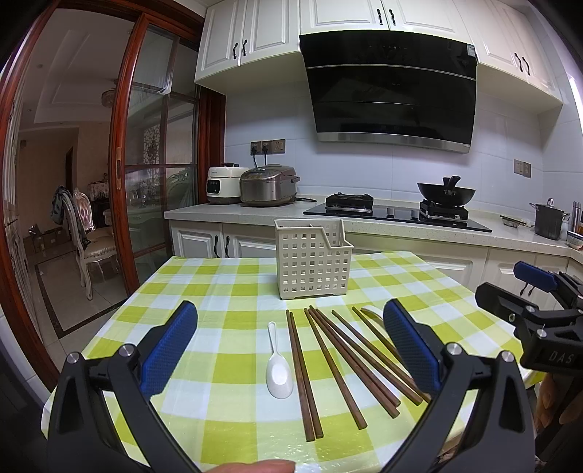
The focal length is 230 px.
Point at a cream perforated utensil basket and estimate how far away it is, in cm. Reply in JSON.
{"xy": [314, 253], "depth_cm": 42.1}
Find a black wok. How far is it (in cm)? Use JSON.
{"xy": [446, 194], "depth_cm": 76.3}
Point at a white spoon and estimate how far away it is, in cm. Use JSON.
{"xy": [278, 373], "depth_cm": 23.5}
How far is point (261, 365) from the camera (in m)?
0.267
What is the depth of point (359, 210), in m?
0.944
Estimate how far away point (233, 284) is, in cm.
50.1
